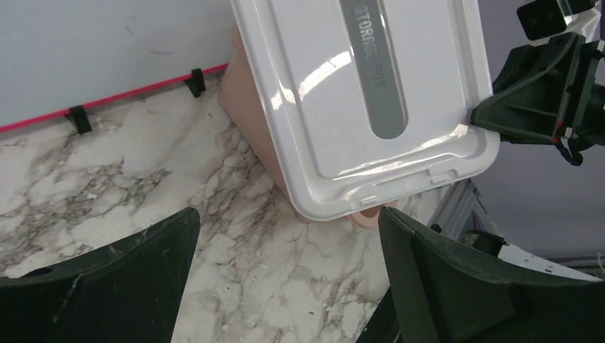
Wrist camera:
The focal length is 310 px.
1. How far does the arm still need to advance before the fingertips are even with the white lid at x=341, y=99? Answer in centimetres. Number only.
14.7
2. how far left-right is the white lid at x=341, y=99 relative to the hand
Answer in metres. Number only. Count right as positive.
+0.041
